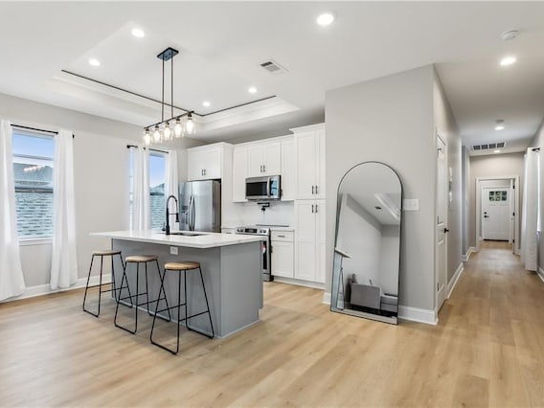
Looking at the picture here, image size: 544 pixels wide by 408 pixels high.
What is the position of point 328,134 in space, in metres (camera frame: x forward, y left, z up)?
(3.93, -0.71, 0.89)

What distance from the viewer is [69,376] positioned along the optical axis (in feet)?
7.11

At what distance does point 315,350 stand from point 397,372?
650 mm

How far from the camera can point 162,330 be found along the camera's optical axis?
301 centimetres

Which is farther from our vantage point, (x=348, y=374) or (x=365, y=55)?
(x=365, y=55)

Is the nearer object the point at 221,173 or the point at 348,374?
the point at 348,374

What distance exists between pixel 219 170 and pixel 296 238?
209 centimetres

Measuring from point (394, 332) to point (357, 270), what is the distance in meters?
0.78

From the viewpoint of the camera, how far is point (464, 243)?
7412mm

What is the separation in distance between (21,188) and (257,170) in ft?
11.6

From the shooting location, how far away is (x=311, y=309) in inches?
144

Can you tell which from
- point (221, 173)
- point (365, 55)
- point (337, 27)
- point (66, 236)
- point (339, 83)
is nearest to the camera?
point (337, 27)

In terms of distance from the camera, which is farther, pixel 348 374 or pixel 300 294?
pixel 300 294

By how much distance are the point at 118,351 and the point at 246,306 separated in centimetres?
119

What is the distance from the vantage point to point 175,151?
19.9 ft

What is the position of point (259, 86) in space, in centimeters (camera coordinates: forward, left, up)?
(387, 17, 149)

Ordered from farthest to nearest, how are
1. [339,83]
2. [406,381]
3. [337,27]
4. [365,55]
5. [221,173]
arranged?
[221,173], [339,83], [365,55], [337,27], [406,381]

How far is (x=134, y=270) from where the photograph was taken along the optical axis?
12.6 ft

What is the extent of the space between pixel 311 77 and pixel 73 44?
2436 millimetres

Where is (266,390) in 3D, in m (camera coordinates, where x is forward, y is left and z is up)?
(2.01, 0.04, -1.22)

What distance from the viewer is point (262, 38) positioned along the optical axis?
2755 millimetres

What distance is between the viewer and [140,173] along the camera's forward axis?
212 inches

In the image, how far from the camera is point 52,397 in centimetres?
192
